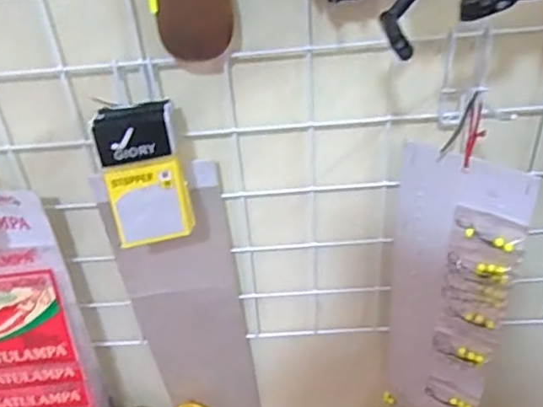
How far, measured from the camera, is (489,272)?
45.6 cm

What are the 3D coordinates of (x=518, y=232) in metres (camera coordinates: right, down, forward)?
(0.176, 0.022, 0.435)

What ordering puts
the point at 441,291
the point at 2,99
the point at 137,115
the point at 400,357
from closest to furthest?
the point at 137,115, the point at 2,99, the point at 441,291, the point at 400,357

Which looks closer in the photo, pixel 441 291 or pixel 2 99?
pixel 2 99

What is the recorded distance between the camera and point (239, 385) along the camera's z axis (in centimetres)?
65.8

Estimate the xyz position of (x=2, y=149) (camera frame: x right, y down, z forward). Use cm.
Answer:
(-21.4, -4.3, 46.8)

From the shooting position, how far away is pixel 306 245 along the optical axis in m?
0.534

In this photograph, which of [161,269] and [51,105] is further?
[161,269]

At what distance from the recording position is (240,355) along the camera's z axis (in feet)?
2.030

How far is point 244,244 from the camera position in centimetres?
53.0

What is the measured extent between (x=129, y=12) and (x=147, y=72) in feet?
0.146

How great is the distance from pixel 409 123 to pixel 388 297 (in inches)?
7.09

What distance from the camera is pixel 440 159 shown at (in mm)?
447

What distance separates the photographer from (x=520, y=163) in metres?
0.486

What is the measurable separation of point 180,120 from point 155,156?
61 millimetres

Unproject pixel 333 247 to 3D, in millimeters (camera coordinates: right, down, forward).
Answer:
(55, 40, 535)

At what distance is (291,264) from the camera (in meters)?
0.549

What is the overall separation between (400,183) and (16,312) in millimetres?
349

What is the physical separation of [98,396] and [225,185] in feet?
0.857

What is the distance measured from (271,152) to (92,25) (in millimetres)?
162

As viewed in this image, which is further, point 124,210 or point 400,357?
point 400,357

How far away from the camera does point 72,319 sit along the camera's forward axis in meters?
0.532

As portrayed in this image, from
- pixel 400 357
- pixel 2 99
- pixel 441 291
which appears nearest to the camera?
pixel 2 99
